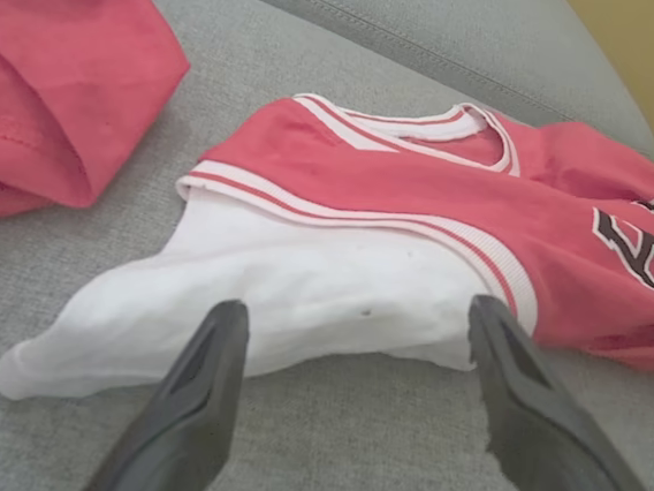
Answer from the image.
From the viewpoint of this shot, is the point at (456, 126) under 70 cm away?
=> Yes
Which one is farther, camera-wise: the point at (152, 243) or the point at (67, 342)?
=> The point at (152, 243)
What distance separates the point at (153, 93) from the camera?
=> About 19.1 cm
